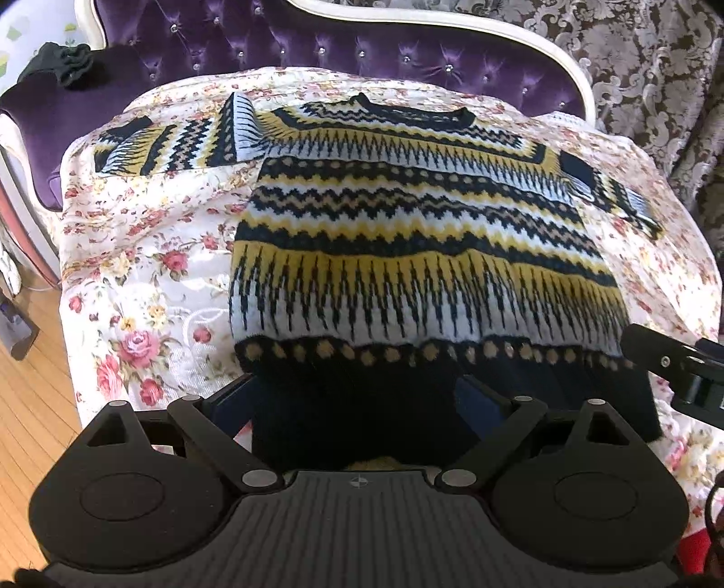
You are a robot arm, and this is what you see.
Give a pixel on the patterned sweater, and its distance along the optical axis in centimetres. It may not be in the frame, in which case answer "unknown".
420,235, 27cm
